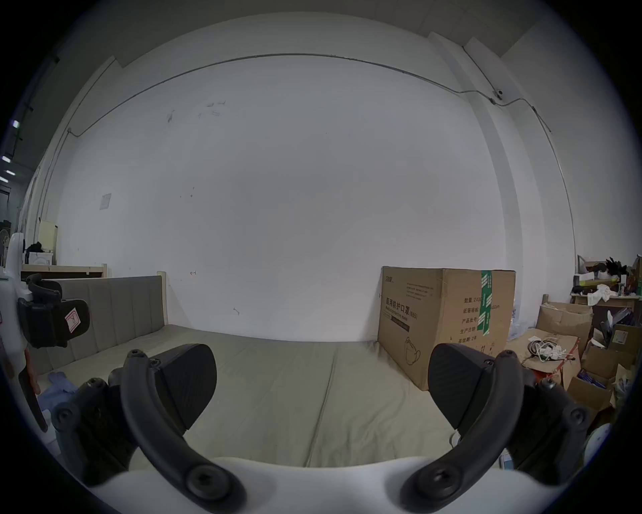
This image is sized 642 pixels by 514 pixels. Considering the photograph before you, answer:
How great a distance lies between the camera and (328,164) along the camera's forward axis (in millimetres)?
1197

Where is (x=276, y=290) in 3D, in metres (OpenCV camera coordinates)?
(-0.276, 0.206, 1.146)

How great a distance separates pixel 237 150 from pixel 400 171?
3.951 feet

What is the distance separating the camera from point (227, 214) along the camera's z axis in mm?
1142

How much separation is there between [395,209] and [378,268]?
0.427 m

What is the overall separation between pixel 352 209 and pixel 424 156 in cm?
80.1

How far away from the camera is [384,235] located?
1203 mm

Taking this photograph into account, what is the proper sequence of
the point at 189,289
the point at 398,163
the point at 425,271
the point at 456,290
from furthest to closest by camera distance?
1. the point at 398,163
2. the point at 189,289
3. the point at 425,271
4. the point at 456,290

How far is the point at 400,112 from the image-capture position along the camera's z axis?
123.8cm

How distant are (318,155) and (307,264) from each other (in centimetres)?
75.0

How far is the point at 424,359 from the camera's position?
2.030 feet

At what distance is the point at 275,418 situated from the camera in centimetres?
43.7

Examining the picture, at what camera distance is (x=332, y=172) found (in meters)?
1.197

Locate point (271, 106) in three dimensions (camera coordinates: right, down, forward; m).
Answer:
(-0.403, -1.222, 1.191)

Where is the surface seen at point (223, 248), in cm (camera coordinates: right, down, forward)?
(-63.5, -6.0, 113.2)

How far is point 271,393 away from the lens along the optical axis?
571 millimetres

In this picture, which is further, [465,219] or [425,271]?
[465,219]

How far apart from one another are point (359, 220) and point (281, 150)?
28.88 inches

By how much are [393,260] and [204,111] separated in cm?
201.2

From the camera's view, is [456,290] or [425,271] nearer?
[456,290]

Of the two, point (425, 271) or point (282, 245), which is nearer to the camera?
point (425, 271)

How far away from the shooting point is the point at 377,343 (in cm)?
112.0

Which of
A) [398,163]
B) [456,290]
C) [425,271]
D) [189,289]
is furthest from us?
[398,163]
